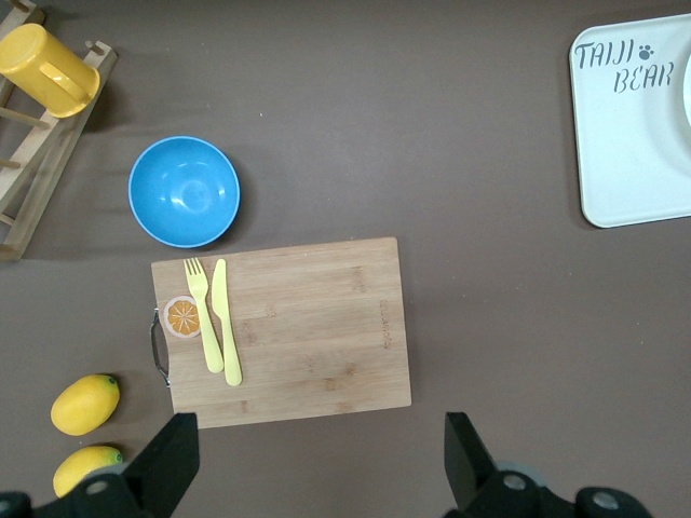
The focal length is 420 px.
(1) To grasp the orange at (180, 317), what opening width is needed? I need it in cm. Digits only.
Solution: 4.9
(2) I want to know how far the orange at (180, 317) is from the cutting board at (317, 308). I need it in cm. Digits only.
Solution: 18.3
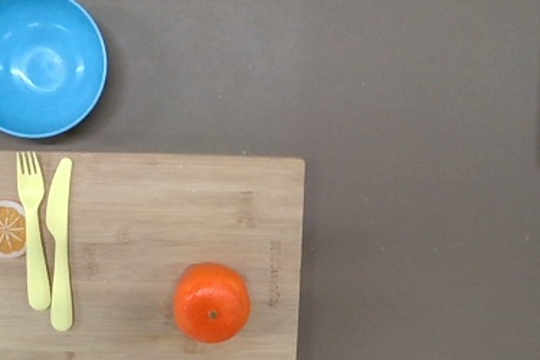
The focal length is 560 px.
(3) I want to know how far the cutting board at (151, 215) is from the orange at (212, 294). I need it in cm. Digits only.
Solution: 10.2
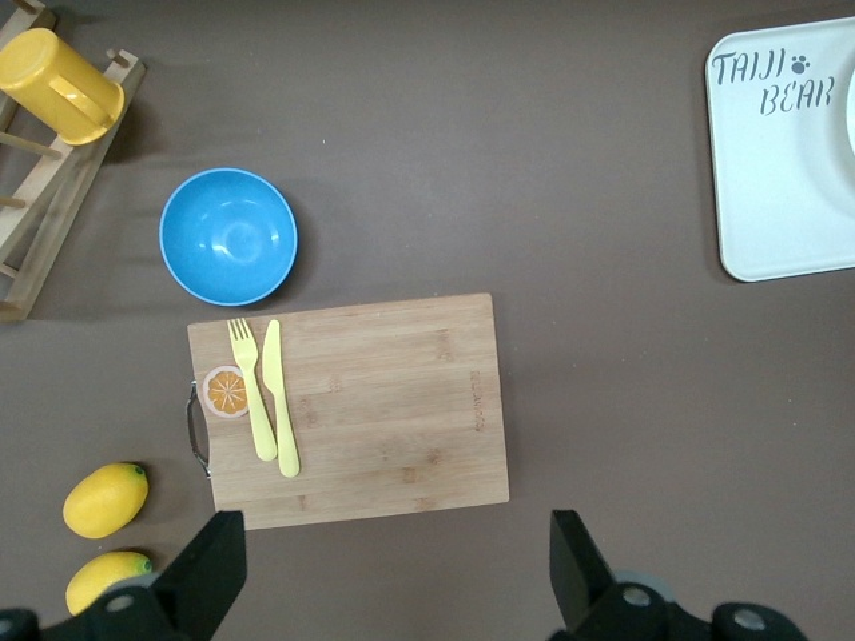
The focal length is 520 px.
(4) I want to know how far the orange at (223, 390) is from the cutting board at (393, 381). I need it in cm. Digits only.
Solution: 18.3
